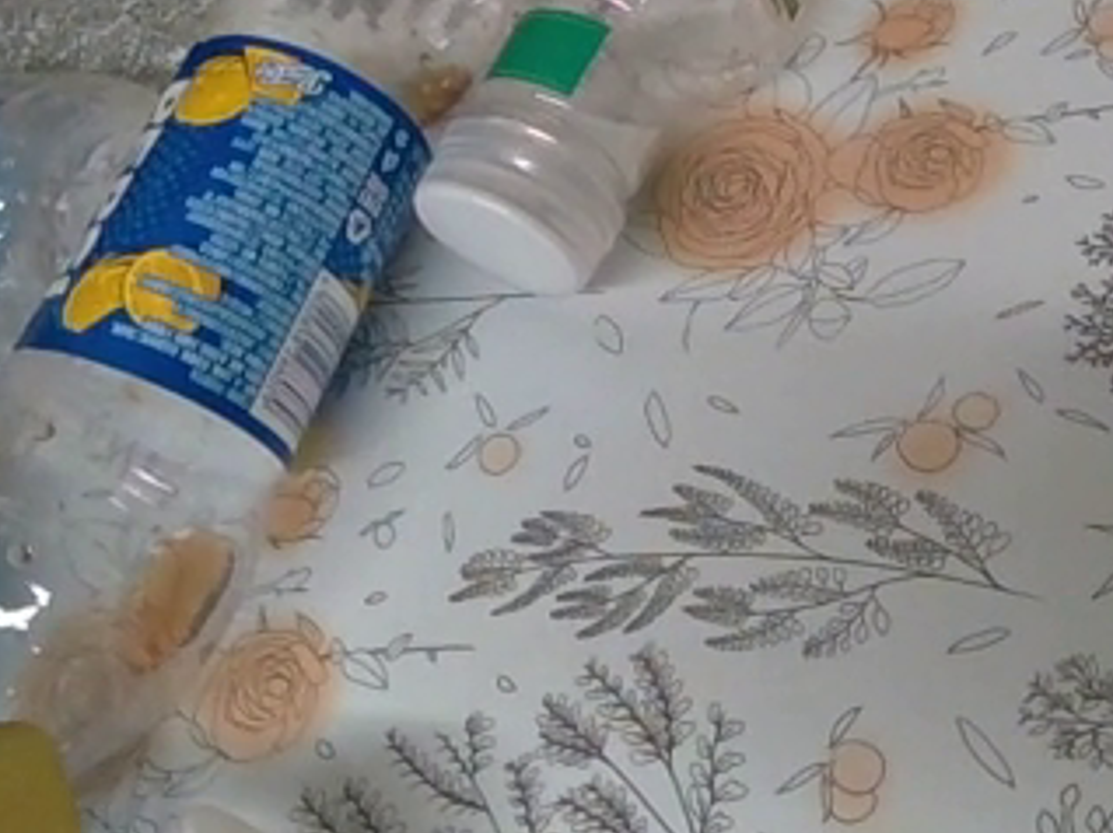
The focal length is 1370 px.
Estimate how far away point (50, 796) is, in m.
0.092
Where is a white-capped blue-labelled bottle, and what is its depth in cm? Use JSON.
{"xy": [68, 558], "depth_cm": 24.6}
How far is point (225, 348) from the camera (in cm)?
25.6
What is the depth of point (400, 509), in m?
0.283
